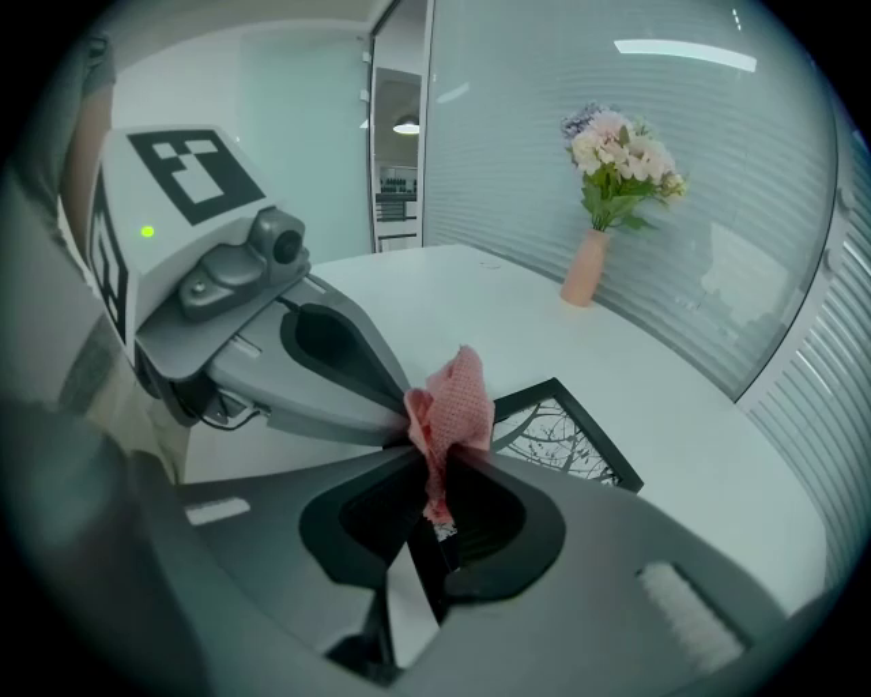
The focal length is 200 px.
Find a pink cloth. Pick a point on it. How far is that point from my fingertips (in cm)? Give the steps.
Where the fingertips would meet: at (425, 441), depth ≈ 10.7 cm
Pink cloth: at (451, 399), depth ≈ 10.6 cm
Forward = object depth − fingertip depth = 10.6 − 10.7 = -0.1 cm
Right of the fingertips ≈ 1.4 cm
Down from the fingertips ≈ -2.4 cm
Straight-line distance = √(forward² + right² + down²) = √((-0.1)² + 1.4² + (-2.4)²) = 2.8 cm
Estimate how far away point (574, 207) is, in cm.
32.7
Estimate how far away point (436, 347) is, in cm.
21.7
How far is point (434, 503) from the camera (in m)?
0.097
